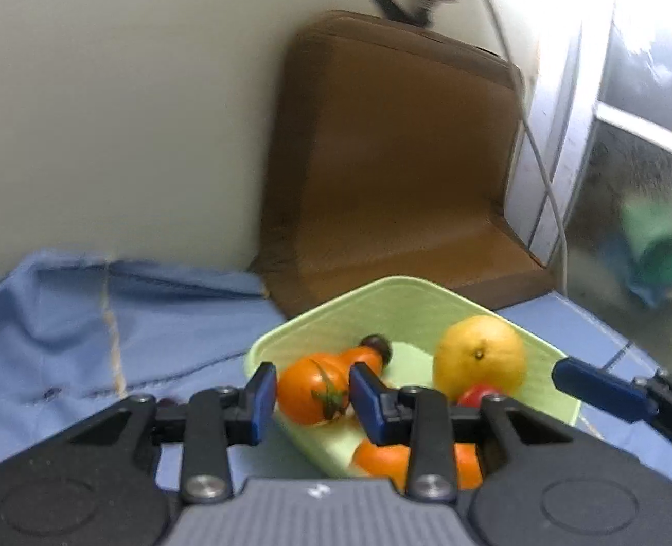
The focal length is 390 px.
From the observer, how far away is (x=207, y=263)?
0.351 meters

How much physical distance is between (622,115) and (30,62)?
66.9 cm

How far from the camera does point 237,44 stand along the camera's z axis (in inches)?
10.36

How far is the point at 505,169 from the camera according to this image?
0.496 m

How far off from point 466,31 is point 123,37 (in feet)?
1.178

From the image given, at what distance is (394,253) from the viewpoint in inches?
16.50

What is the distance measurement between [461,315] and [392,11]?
0.951ft

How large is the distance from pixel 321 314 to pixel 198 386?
0.095 meters

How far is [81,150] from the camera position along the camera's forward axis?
0.787 ft

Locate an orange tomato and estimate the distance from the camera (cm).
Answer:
[309, 389], 20.2 cm

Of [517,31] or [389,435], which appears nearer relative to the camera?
[389,435]

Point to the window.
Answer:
(618, 6)

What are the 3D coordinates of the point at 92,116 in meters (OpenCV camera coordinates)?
(-0.185, -0.122, 0.232)

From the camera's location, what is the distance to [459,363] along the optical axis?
0.217 metres

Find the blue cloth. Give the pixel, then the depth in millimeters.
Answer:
(51, 319), 243 millimeters

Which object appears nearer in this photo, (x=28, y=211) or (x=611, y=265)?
(x=28, y=211)

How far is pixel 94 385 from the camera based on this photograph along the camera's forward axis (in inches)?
8.38

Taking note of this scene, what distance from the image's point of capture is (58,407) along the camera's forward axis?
188mm

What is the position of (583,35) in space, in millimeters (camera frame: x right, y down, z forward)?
(370, -351, 395)

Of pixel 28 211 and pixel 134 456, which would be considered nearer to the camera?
pixel 134 456
